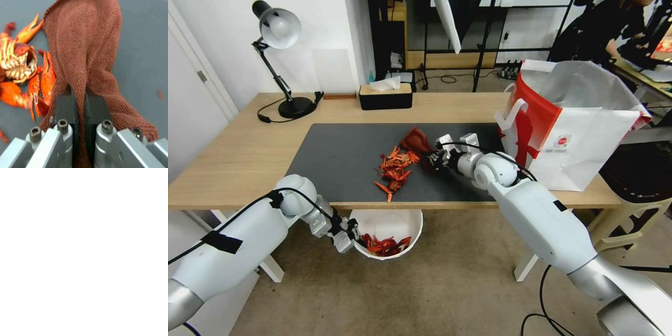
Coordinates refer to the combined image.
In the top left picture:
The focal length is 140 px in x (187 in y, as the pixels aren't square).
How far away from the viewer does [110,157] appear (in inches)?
3.40

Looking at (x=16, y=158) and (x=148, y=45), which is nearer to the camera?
(x=16, y=158)

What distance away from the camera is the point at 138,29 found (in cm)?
21.3

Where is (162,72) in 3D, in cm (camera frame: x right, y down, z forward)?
(8.9, -1.0, 17.2)

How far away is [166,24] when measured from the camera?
22.3 cm

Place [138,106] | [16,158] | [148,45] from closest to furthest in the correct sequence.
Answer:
[16,158], [138,106], [148,45]

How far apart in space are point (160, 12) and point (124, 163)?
0.23 meters

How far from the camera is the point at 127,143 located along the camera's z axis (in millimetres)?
73

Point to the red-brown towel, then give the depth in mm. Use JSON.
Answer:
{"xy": [83, 38], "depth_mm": 150}

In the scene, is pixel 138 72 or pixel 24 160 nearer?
pixel 24 160

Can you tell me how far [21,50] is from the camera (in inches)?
6.11

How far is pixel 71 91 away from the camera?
0.12 m

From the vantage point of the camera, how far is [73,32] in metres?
0.15

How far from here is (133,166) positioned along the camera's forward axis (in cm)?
6.9

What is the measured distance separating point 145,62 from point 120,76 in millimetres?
38

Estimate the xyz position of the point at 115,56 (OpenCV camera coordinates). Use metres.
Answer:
(0.034, -0.022, 0.160)

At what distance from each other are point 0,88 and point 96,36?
4.60 inches

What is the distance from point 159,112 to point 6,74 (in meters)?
0.17
